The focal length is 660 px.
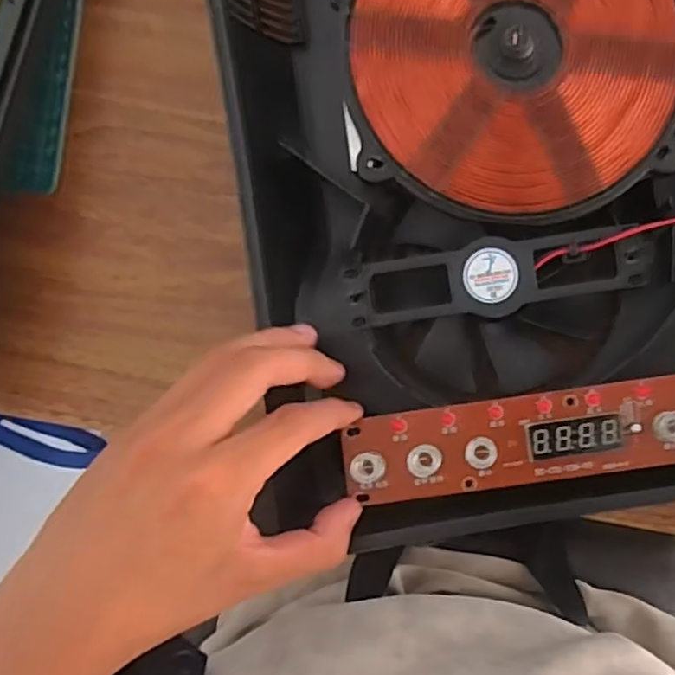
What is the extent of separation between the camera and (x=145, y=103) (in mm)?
399

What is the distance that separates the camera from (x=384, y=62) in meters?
0.310

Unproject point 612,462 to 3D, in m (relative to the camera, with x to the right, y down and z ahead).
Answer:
(0.123, 0.056, 0.273)

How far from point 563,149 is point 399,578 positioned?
0.970 ft

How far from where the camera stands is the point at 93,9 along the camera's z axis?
405 mm

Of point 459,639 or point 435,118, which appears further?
point 459,639

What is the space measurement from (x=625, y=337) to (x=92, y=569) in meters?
0.240

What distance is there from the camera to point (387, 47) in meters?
0.311

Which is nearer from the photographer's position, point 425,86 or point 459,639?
point 425,86

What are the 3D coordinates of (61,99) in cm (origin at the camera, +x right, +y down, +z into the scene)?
(-13.8, -12.4, 40.3)

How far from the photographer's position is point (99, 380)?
1.311ft

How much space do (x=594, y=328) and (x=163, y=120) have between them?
0.848ft

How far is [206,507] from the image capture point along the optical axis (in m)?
0.248

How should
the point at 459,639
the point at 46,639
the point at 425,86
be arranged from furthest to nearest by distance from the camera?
the point at 459,639, the point at 425,86, the point at 46,639

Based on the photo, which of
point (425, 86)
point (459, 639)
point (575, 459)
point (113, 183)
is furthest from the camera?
point (113, 183)

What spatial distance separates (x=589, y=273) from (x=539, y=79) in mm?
93

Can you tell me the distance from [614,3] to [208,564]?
0.977ft

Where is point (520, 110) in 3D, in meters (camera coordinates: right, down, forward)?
(0.086, -0.104, 0.299)

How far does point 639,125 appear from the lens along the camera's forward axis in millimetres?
286

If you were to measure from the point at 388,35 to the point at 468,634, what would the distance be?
0.302m

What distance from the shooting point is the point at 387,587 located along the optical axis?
1.390ft

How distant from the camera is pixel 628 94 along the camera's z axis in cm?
28.9

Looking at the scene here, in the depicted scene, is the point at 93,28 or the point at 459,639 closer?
the point at 459,639
